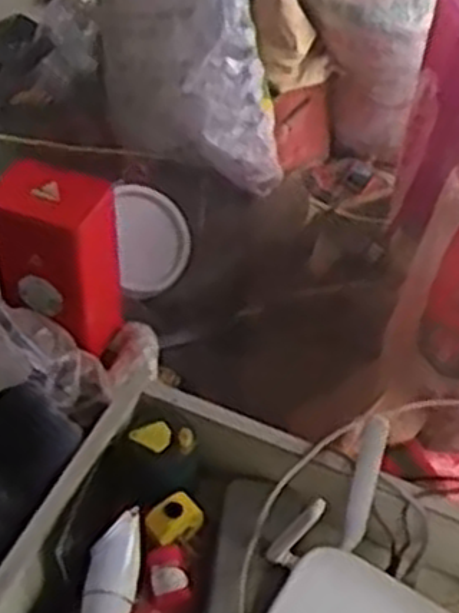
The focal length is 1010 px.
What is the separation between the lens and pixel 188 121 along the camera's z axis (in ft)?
5.651

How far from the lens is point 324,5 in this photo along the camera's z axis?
1776 millimetres

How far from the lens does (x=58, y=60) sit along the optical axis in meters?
2.118

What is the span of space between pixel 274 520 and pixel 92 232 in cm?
29.2

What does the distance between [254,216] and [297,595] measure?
1105 mm

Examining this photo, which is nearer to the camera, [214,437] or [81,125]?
[214,437]

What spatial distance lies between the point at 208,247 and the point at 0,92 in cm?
67.5

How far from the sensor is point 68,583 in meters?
0.775

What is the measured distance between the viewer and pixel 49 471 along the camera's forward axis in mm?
774

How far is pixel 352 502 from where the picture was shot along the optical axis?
76.6 centimetres

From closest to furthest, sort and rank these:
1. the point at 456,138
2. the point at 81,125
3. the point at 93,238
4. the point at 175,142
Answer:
the point at 93,238 → the point at 456,138 → the point at 175,142 → the point at 81,125

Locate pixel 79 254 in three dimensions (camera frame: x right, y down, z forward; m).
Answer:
(-0.131, -0.046, 0.869)

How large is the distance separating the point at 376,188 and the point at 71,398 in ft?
3.729

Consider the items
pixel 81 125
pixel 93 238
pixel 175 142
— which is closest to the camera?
pixel 93 238

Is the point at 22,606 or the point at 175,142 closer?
the point at 22,606

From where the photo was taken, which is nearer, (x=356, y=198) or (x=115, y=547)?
(x=115, y=547)

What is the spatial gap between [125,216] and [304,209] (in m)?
0.350

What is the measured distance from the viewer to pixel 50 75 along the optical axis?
2130 mm

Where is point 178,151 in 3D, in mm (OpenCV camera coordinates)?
(-92, -277, 1790)

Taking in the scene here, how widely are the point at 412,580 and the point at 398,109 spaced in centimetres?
129.2

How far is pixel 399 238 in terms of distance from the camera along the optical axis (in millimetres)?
1785

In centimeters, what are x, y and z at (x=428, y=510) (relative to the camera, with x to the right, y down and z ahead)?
(14.8, 15.3, 76.7)

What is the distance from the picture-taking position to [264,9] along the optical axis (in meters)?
1.710
